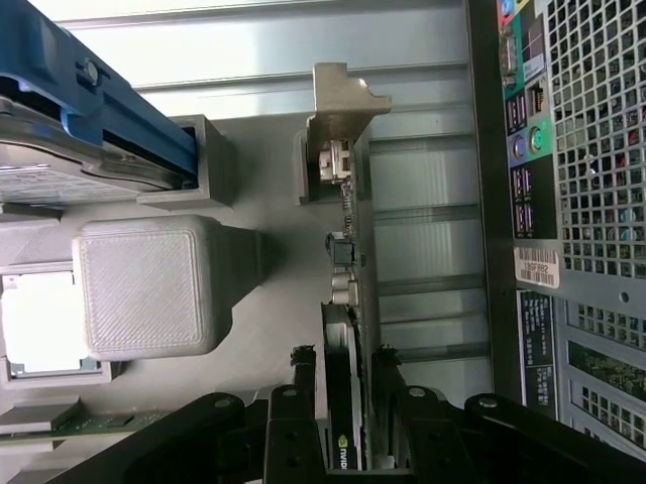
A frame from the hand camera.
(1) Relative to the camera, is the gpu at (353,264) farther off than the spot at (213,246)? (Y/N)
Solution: Y
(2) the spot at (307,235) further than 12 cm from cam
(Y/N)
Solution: Y
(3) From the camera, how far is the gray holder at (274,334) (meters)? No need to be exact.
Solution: 0.22 m
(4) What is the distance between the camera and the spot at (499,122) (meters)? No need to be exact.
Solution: 0.21 m
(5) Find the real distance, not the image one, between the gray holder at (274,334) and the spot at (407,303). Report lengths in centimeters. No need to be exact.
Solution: 8 cm
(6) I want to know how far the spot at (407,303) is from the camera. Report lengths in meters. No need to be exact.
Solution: 0.23 m
